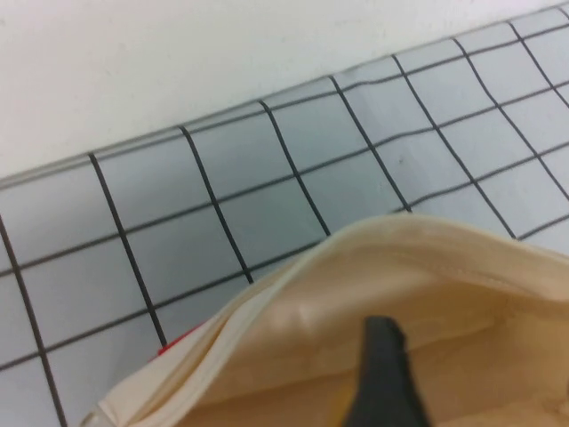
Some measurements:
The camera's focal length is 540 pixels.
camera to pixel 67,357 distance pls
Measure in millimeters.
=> Approx. 272 mm.
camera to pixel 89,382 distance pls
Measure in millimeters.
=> Approx. 267 mm.
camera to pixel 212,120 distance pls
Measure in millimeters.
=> Approx. 359 mm.
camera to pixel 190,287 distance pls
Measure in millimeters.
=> Approx. 304 mm.
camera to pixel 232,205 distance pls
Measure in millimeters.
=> Approx. 335 mm.
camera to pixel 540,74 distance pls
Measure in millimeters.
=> Approx. 458 mm.
